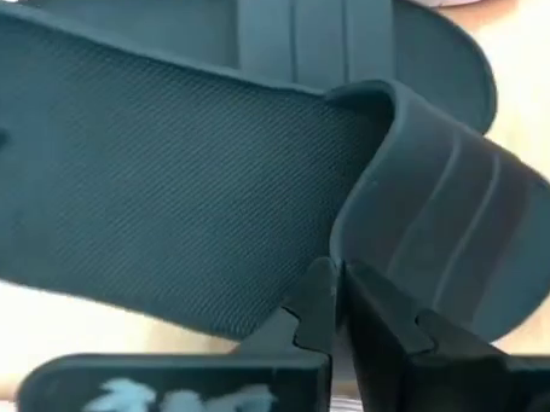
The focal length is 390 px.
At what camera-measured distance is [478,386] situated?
39mm

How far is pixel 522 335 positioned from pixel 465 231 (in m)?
0.087

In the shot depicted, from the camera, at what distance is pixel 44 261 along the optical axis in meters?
0.137

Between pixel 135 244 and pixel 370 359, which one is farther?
pixel 135 244

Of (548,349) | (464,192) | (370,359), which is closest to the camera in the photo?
(370,359)

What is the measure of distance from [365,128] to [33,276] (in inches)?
4.95

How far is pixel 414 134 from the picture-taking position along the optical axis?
10.7cm

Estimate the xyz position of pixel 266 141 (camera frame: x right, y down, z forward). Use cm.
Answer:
(-0.3, -2.3, 13.9)

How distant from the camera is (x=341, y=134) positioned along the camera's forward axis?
13.9 centimetres

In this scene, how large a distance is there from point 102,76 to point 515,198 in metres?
0.149

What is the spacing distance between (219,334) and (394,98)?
93 millimetres

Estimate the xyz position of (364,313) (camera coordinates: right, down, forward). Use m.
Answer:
(0.019, 0.022, 0.080)

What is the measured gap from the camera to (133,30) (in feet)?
0.588

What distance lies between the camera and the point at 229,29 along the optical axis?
0.566ft

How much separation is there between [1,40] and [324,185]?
0.390 ft

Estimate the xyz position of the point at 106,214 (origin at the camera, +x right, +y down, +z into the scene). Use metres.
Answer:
(-0.057, 0.003, 0.137)

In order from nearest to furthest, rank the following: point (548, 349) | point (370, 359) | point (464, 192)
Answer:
point (370, 359)
point (464, 192)
point (548, 349)

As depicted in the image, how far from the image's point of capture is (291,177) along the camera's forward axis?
138mm

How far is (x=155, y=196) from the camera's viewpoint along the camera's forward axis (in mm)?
138

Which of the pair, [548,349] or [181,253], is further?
[548,349]

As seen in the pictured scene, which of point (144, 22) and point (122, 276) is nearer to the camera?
point (122, 276)

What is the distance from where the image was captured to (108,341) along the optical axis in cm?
18.3

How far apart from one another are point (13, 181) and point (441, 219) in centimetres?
14.4
